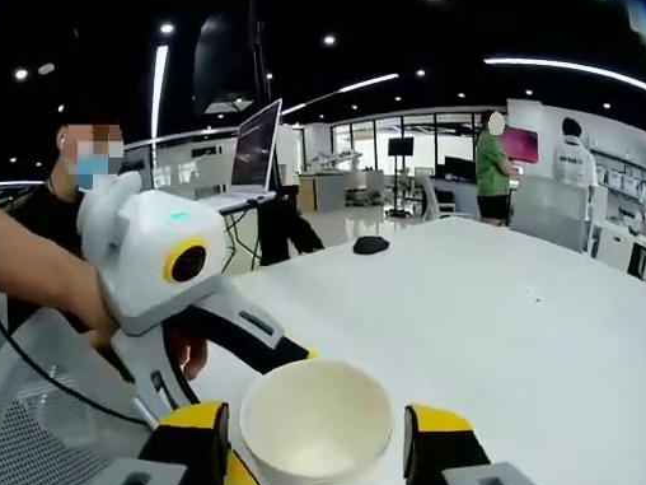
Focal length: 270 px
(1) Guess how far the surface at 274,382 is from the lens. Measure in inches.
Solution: ~4.6 inches
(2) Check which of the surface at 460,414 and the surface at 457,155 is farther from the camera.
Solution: the surface at 457,155
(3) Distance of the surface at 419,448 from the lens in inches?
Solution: ~2.5 inches
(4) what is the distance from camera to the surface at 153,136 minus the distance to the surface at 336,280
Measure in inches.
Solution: ~160.9 inches
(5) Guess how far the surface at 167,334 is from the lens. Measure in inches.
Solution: ~5.3 inches
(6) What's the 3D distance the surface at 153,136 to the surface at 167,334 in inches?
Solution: ~243.0 inches
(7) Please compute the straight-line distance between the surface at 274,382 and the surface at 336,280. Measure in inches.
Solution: ~15.8 inches
